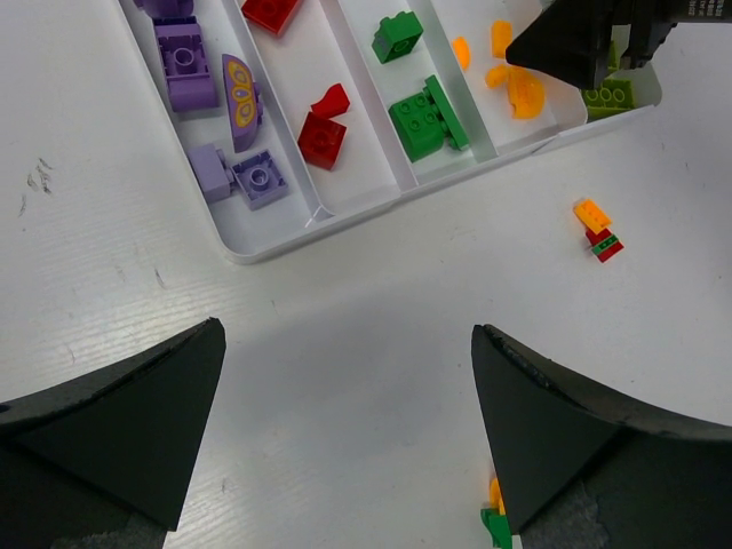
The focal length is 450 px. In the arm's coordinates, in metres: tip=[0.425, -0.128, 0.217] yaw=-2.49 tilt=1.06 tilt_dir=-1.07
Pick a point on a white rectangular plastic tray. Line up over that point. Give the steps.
White rectangular plastic tray: pixel (324, 50)
Where the gripper would land: (290, 341)
Gap right in the picture ≈ 0.017 m
Gap up in the picture ≈ 0.243 m
Picture right, in the arm's axes = (cos(yaw), sin(yaw)) = (cos(-2.49), sin(-2.49)) = (-0.795, -0.606)
Picture up, in the arm's axes = (-sin(yaw), cos(yaw)) = (0.606, -0.795)
Move = gap right · picture right + gap up · picture up = 0.017 · (-0.795, -0.606) + 0.243 · (0.606, -0.795) = (0.134, -0.203) m
New position = tip + move = (0.425, -0.128) + (0.134, -0.203) = (0.559, -0.331) m
Distance to move = √(0.134² + (-0.203)²) = 0.243 m
Lined up before moving (within 0.02 m)? 0.243 ≥ 0.02, so no
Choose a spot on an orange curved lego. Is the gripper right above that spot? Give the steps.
Orange curved lego: pixel (501, 31)
Where the gripper would land: (290, 341)
Gap right in the picture ≈ 0.185 m
Gap up in the picture ≈ 0.293 m
Picture right, in the arm's axes = (cos(yaw), sin(yaw)) = (cos(-2.49), sin(-2.49)) = (-0.795, -0.606)
Picture up, in the arm's axes = (-sin(yaw), cos(yaw)) = (0.606, -0.795)
Move = gap right · picture right + gap up · picture up = 0.185 · (-0.795, -0.606) + 0.293 · (0.606, -0.795) = (0.030, -0.345) m
New position = tip + move = (0.425, -0.128) + (0.030, -0.345) = (0.455, -0.473) m
Distance to move = √(0.030² + (-0.345)²) = 0.346 m
Lined up (within 0.02 m)? 0.346 ≥ 0.02, so no
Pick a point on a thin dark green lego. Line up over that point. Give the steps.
Thin dark green lego: pixel (397, 34)
Where the gripper would land: (290, 341)
Gap right in the picture ≈ 0.073 m
Gap up in the picture ≈ 0.247 m
Picture right, in the arm's axes = (cos(yaw), sin(yaw)) = (cos(-2.49), sin(-2.49)) = (-0.795, -0.606)
Picture up, in the arm's axes = (-sin(yaw), cos(yaw)) = (0.606, -0.795)
Move = gap right · picture right + gap up · picture up = 0.073 · (-0.795, -0.606) + 0.247 · (0.606, -0.795) = (0.092, -0.241) m
New position = tip + move = (0.425, -0.128) + (0.092, -0.241) = (0.517, -0.369) m
Distance to move = √(0.092² + (-0.241)²) = 0.258 m
Lined up before moving (within 0.02 m)? 0.258 ≥ 0.02, so no
